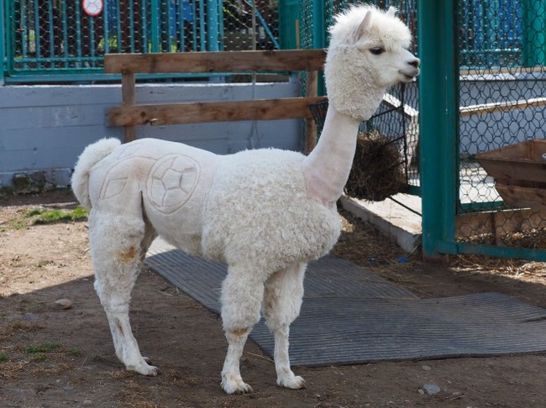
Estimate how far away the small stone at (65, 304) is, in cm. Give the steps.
Edges: (55, 304), (73, 303)
Actual span ≈ 11.6 cm
Apparent span = √((73 - 55)² + (304 - 303)²) = 18 px
Focal length ≈ 890 px
Depth = focal length × actual span / apparent span = 890 × 11.6 / 18 = 573.6 cm
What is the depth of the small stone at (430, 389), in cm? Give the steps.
Edges: (422, 389), (440, 389)
Actual span ≈ 8.9 cm
Apparent span = 440 - 422 = 18 px
Depth = focal length × actual span / apparent span = 890 × 8.9 / 18 = 440.1 cm
